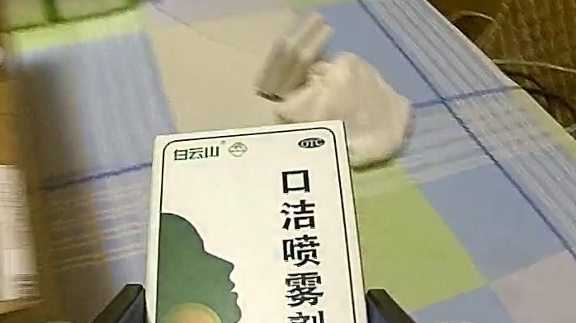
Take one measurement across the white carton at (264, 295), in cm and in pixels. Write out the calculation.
True size: about 5.3 cm
Edges: (147, 297), (364, 294)
Size in pixels = sqrt((364 - 147)^2 + (297 - 294)^2) = 217 px
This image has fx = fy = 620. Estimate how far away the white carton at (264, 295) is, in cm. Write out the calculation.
Distance from the camera = focal length * true size / size in pixels = 620 * 5.3 / 217 = 15.1 cm
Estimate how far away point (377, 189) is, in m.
0.431
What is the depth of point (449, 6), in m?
1.087
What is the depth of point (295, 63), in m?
0.461
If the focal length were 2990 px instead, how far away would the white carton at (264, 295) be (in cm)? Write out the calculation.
Distance from the camera = focal length * true size / size in pixels = 2990 * 5.3 / 217 = 73.0 cm
